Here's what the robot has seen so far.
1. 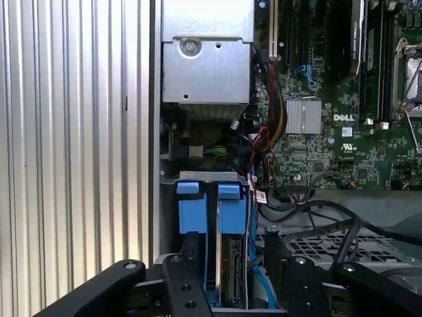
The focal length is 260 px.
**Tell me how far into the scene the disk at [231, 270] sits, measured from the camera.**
20.7 cm.

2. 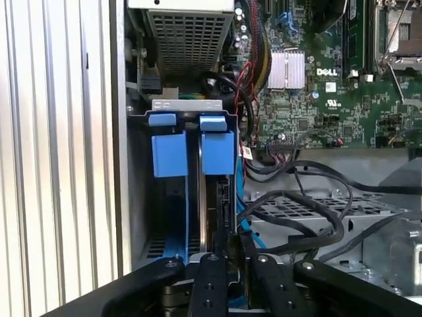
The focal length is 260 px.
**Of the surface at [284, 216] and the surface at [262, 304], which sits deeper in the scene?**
The surface at [284, 216].

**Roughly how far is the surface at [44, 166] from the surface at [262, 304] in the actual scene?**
30.1 cm.

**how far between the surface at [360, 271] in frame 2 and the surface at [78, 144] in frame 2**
31.7 cm.

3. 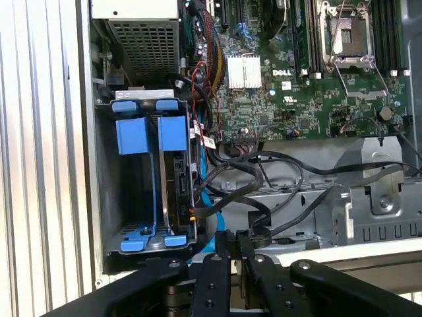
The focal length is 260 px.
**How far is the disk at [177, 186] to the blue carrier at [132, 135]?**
5.2 cm.

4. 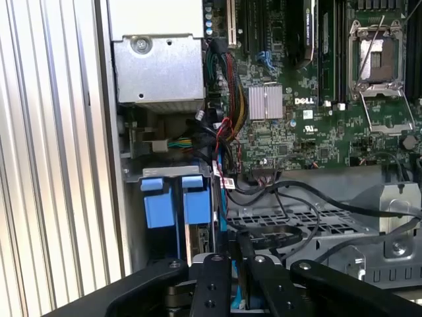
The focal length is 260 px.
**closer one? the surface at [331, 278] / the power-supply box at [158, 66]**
The surface at [331, 278].

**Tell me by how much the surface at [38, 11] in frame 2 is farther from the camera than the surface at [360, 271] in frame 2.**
6.8 cm.

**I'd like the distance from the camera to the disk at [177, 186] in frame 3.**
20.5 cm.

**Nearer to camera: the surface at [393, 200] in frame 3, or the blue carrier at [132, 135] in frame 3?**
The blue carrier at [132, 135] in frame 3.

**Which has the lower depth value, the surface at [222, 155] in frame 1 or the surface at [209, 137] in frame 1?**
The surface at [222, 155] in frame 1.

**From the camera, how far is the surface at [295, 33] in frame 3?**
35.3 cm.

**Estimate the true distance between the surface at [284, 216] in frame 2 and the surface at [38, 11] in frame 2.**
34.8 cm.

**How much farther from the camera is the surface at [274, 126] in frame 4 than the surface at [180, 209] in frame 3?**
14.6 cm.

